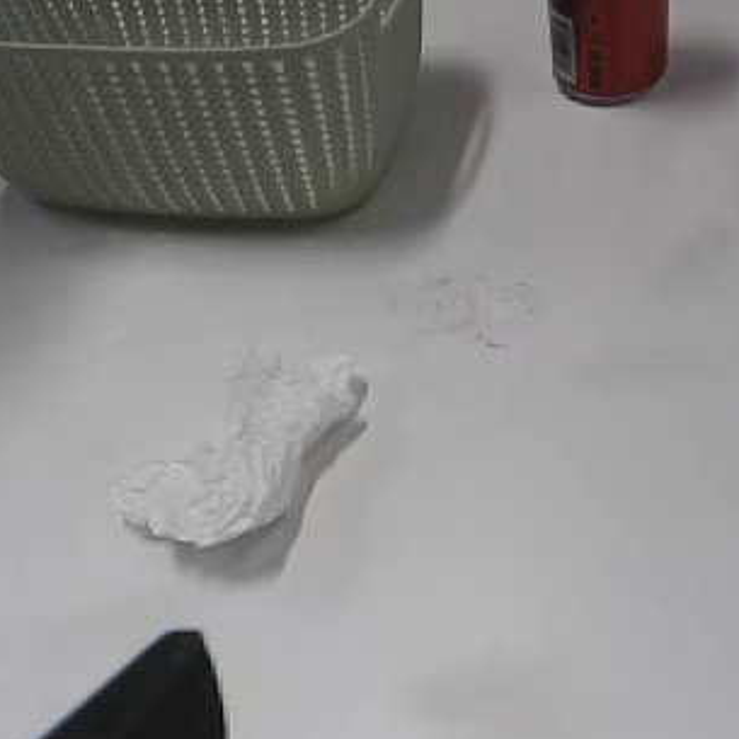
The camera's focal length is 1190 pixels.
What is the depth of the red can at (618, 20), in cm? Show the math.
True span: about 5.2 cm
Endpoints: (551, 20), (667, 20)
Span in pixels = 667 - 551 = 116 px
Distance = focal length * true span / span in pixels = 1190 * 5.2 / 116 = 53.3 cm
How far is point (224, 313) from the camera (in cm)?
48.0
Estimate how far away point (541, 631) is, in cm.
37.2
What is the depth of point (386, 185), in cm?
52.8
